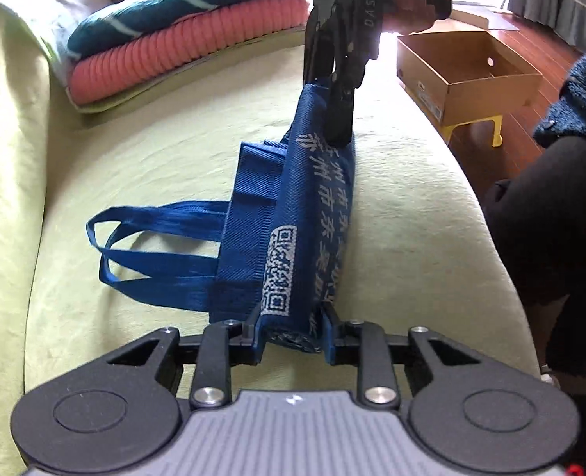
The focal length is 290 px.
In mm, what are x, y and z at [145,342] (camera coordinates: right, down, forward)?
(-49, 34, 84)

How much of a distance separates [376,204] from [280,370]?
0.161 meters

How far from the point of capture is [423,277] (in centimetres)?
21.1

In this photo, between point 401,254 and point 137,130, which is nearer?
point 401,254

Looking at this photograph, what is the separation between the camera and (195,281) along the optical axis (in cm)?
24.7

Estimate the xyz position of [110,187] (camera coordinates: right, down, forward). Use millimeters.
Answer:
(-282, -81, 384)

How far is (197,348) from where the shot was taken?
92 mm

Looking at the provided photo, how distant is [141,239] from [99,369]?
10.64 inches

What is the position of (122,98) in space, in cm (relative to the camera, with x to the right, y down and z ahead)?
(-40.5, -33.2, 54.9)

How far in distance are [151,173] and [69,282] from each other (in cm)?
19.5

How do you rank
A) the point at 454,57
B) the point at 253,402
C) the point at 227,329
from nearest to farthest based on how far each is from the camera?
the point at 253,402 → the point at 227,329 → the point at 454,57

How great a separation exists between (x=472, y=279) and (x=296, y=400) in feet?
0.663

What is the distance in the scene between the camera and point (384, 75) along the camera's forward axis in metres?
0.354

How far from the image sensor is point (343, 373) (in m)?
0.198

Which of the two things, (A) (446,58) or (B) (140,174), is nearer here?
(B) (140,174)

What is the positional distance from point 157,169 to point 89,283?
178 mm

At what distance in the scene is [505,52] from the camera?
52.9cm

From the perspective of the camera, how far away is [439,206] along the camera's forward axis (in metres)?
0.236

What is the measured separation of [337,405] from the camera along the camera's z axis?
0.194ft

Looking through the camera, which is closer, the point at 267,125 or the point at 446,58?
the point at 267,125

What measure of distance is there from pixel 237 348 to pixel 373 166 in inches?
8.92

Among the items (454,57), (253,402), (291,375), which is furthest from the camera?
(454,57)

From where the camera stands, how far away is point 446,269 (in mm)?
210
